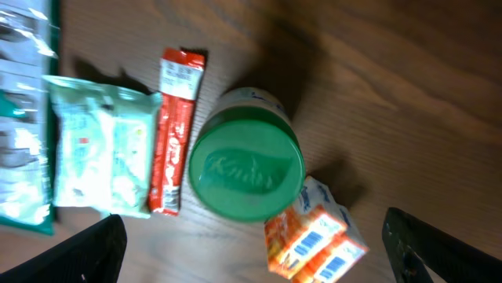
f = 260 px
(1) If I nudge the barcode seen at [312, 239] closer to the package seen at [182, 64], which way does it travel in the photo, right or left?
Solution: left
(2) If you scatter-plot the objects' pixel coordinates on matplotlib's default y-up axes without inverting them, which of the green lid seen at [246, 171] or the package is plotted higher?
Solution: the green lid
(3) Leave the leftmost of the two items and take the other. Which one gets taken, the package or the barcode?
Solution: the barcode
